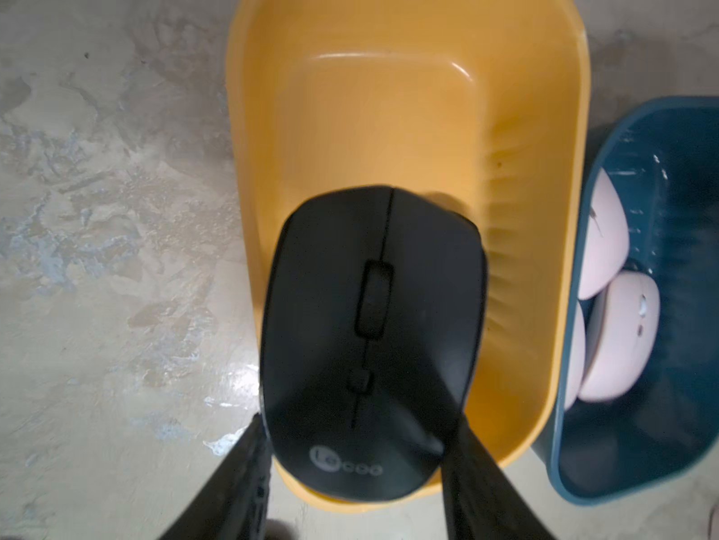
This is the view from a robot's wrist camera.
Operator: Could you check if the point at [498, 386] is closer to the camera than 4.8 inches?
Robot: nope
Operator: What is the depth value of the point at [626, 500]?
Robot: It's about 13.0 inches away.
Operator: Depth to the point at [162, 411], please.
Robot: It's about 7.7 inches away.
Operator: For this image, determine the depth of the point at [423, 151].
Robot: About 7.4 inches.
